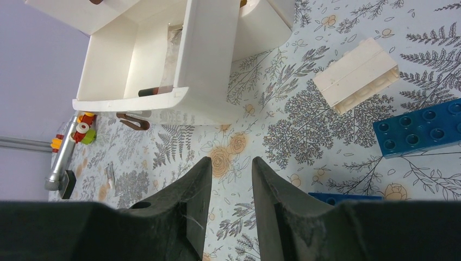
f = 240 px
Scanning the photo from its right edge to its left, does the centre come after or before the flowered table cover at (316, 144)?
after
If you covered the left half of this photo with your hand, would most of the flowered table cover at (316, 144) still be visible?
yes
